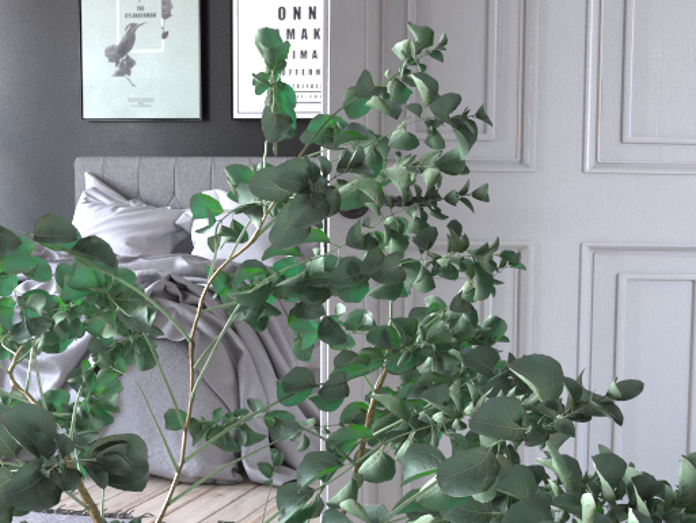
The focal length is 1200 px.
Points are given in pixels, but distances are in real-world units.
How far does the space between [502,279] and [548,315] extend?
13 centimetres

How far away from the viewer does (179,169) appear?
288 inches

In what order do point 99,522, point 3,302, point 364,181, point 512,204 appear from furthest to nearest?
point 512,204 → point 3,302 → point 99,522 → point 364,181

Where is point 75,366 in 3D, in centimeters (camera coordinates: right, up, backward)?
(-101, -39, -454)

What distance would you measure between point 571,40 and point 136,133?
5181 millimetres

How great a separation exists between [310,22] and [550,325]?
4764 mm

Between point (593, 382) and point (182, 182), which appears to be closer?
point (593, 382)

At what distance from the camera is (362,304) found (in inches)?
107

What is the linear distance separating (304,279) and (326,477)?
234 millimetres

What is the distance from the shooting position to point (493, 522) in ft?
2.04

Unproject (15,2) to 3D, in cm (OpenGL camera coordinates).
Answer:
(-204, 159, -774)

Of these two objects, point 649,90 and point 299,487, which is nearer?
point 299,487

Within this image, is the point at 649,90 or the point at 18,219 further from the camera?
the point at 18,219

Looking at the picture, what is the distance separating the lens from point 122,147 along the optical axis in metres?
7.58

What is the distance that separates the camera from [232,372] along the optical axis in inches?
180

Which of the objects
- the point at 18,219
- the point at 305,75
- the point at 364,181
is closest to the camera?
the point at 364,181

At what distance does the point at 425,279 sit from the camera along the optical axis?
97cm

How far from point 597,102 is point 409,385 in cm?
176

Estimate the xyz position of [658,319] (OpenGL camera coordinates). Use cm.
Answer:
(72, -13, -274)

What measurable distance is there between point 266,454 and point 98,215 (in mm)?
2899

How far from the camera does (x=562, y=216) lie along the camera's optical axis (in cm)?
271

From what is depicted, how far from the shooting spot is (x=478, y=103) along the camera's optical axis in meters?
2.73

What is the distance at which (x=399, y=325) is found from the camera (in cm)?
106
